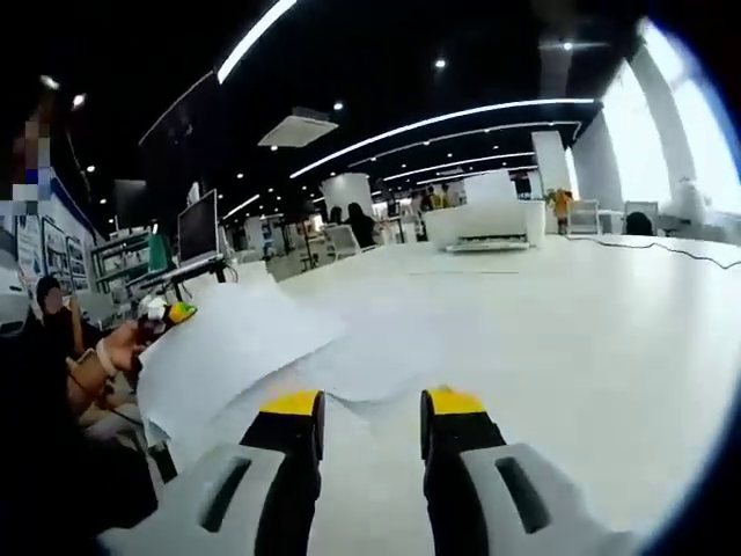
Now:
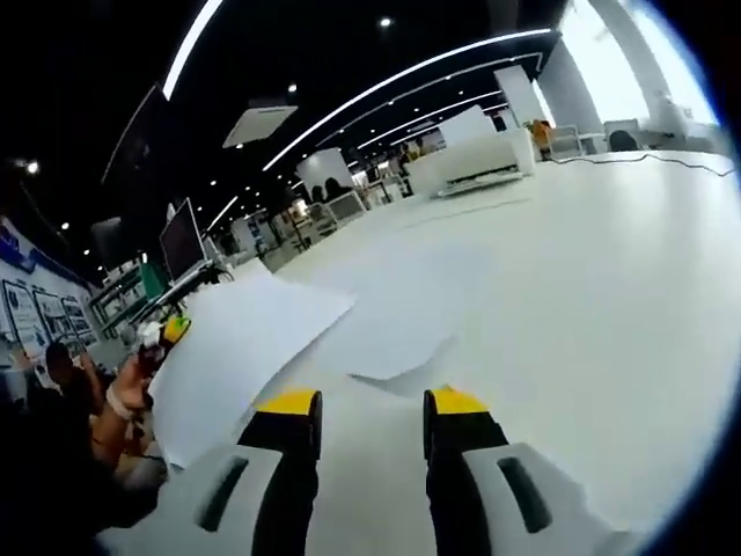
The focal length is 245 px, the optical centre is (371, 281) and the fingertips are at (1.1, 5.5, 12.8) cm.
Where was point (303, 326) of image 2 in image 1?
[296, 341]
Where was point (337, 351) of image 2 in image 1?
[323, 371]
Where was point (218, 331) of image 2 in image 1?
[218, 326]
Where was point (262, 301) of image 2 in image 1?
[264, 312]
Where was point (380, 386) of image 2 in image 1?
[349, 407]
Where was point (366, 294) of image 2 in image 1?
[358, 330]
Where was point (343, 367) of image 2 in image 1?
[326, 384]
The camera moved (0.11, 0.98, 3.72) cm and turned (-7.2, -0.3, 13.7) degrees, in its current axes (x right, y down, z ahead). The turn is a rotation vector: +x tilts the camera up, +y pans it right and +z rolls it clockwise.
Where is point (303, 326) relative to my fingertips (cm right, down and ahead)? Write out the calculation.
In image 1: (296, 341)
Lens distortion: too large to triangulate
Estimated depth: about 28.1 cm
Right of the camera: about -8.0 cm
Down from the camera: about 5.3 cm
Offset = (right, down, depth) - fingertips = (-8.0, 5.3, 28.1) - (1.1, 5.5, 12.8) = (-9.1, -0.2, 15.3) cm
Is that point where the fingertips would close? no
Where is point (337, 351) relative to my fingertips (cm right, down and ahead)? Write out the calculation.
In image 1: (323, 371)
Lens distortion: small
With the camera's turn undone = (323, 371) rotated by (7.2, 0.3, -13.7) degrees = (344, 346)
Shift in x = 344 - 337 = 7 px, too small to triangulate
Estimated depth: about 21.0 cm
Right of the camera: about -3.0 cm
Down from the camera: about 6.2 cm
Offset = (right, down, depth) - fingertips = (-3.0, 6.2, 21.0) - (1.1, 5.5, 12.8) = (-4.1, 0.7, 8.2) cm
Is that point where the fingertips would close? no
